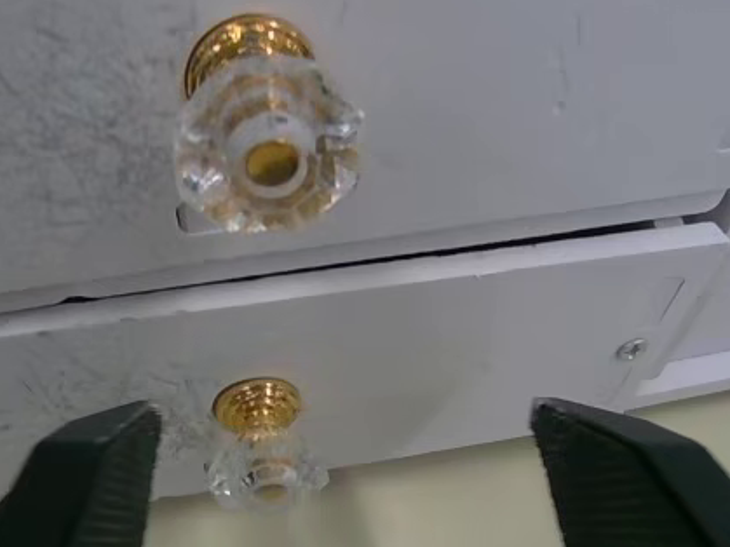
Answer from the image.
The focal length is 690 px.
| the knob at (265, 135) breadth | 17 mm |
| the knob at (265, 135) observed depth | 64 mm |
